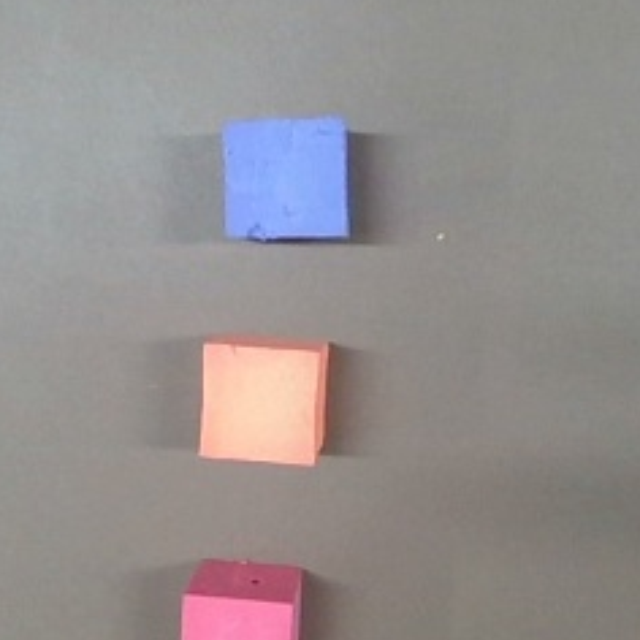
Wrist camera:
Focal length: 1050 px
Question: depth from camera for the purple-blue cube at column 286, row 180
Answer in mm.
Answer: Around 530 mm.

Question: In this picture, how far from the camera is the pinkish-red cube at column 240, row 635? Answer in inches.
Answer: That's 22.2 in.

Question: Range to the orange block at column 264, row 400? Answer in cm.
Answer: It's roughly 55.2 cm from the lens.

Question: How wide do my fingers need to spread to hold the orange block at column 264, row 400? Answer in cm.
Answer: Close to 6.7 cm.

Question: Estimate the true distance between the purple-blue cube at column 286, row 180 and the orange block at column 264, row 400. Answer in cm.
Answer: Roughly 11.4 cm in a straight line.

